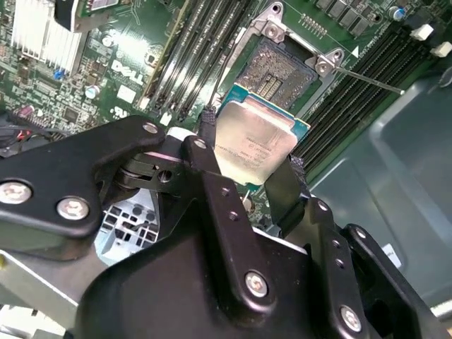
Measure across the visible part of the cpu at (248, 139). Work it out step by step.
True span ≈ 4.2 cm
Edge pixels: (216, 120), (283, 159)
Apparent span = √((283 - 216)² + (159 - 120)²) = 78 px
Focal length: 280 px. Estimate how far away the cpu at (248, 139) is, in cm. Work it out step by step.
Depth = focal length · true span / apparent span = 280 · 4.2 / 78 = 15.1 cm
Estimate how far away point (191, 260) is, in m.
0.067
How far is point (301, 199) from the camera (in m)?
0.127
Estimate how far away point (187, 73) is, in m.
0.215
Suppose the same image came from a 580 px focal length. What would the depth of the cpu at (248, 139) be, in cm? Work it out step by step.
Depth = focal length · true span / apparent span = 580 · 4.2 / 78 = 31.2 cm
